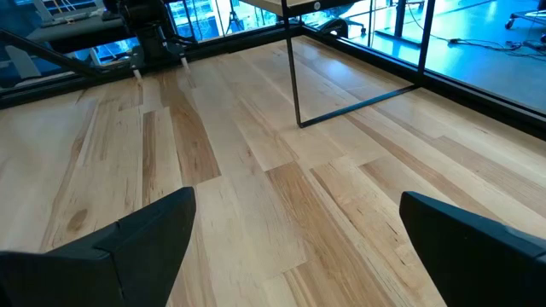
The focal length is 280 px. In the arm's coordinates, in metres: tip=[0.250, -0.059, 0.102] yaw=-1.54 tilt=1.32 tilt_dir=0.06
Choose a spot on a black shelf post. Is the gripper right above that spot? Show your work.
Black shelf post: at (293, 77)
Spot straight below the gripper: below the image
Error right in the image ≈ 0.004 m
Error up in the image ≈ 0.243 m
Image right, in the arm's axes = (cos(yaw), sin(yaw)) = (cos(-1.54), sin(-1.54)) = (0.031, -1.000)
Image up, in the arm's axes = (-sin(yaw), cos(yaw)) = (1.000, 0.031)
Move = error right × image right + error up × image up = 0.004 × (0.031, -1.000) + 0.243 × (1.000, 0.031) = (0.243, 0.004) m
New position = tip + move = (0.250, -0.059) + (0.243, 0.004) = (0.493, -0.055) m
Distance to move = √(0.243² + 0.004²) = 0.243 m
Lined up (within 0.02 m)? 0.243 ≥ 0.02, so no
